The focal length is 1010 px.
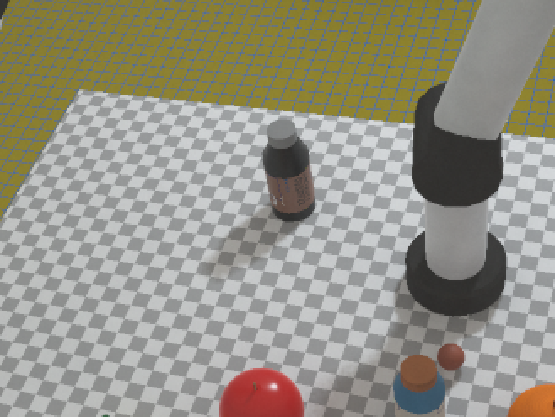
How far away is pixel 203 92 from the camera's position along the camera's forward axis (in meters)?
2.466

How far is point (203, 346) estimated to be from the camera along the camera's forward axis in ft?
3.287

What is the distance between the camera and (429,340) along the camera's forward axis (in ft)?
3.196

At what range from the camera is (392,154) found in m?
1.149

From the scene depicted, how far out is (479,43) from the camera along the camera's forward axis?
779 millimetres

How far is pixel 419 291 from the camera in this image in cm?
98.4

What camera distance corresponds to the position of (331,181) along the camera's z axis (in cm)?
113.3

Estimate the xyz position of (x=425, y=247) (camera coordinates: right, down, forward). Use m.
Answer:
(0.143, 0.038, 0.983)

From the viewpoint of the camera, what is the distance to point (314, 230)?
3.568 ft
